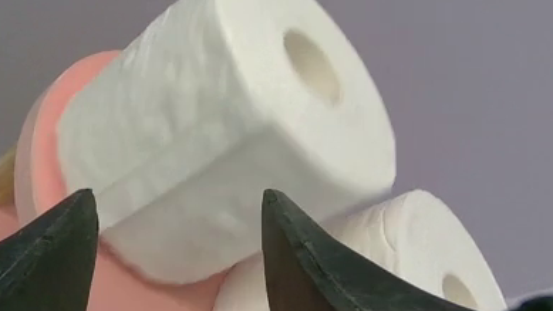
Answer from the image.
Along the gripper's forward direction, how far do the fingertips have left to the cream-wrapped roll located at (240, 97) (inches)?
around 2.1 inches
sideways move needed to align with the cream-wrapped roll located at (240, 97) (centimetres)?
right by 2.0 centimetres
